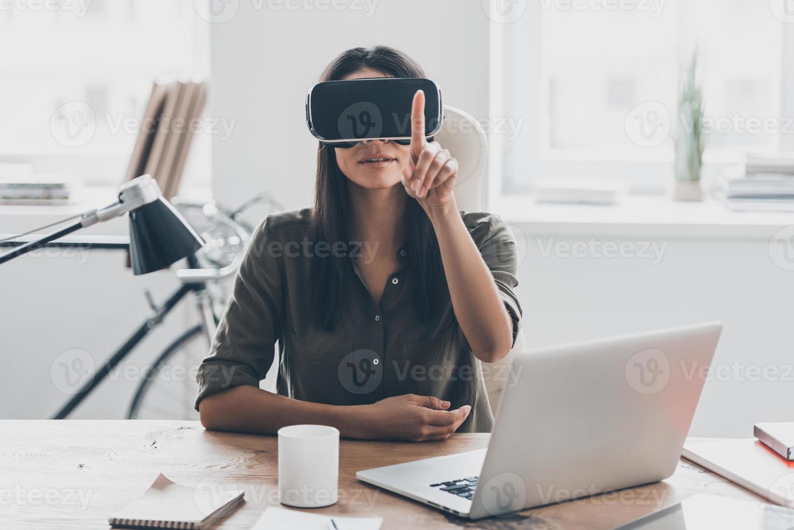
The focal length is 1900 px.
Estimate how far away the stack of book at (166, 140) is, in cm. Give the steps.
Edge pixels: (203, 81), (166, 197)
Physical span ≈ 28.0 cm
Span in pixels = √((203 − 166)² + (197 − 81)²) = 122 px
Depth = focal length × physical span ÷ span in pixels = 1900 × 28.0 ÷ 122 = 436.1 cm
